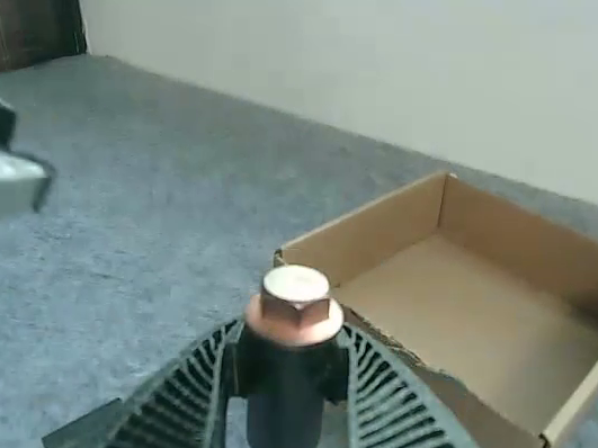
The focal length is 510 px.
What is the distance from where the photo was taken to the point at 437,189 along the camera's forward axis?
348 mm

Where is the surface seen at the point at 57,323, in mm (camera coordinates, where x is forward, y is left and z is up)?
(289, 134, -56)

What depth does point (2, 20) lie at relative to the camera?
0.63m

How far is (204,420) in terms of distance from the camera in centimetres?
8.9

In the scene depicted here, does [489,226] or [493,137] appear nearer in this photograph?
[489,226]

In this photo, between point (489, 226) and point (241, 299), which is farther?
point (489, 226)

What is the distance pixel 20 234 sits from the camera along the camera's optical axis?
361 millimetres

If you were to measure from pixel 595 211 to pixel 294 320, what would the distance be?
1.281ft

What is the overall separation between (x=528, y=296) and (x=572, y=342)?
0.132ft

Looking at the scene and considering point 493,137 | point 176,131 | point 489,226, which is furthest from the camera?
point 176,131

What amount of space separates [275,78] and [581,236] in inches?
14.37

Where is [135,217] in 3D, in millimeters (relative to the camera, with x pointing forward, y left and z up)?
(382, 121, 5)

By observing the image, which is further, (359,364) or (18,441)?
(18,441)

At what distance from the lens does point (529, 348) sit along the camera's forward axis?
0.916 feet

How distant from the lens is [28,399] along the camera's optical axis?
0.25 meters

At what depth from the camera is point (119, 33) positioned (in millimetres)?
670

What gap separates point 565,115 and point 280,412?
1.258 feet

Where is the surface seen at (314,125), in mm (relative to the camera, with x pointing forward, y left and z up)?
(539, -17, 104)

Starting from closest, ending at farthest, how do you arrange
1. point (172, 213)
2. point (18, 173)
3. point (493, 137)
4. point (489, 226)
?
point (18, 173) < point (489, 226) < point (172, 213) < point (493, 137)

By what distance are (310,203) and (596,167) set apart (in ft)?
0.76

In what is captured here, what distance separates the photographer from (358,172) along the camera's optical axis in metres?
0.45

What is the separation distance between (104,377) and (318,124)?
359 mm

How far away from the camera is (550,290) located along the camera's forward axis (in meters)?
0.32
